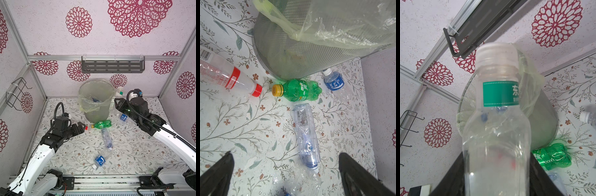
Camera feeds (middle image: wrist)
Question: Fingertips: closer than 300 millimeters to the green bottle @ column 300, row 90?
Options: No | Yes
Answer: Yes

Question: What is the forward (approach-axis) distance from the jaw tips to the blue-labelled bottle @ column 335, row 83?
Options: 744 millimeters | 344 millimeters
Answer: 344 millimeters

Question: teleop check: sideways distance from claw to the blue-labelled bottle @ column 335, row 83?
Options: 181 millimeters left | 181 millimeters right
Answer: 181 millimeters right

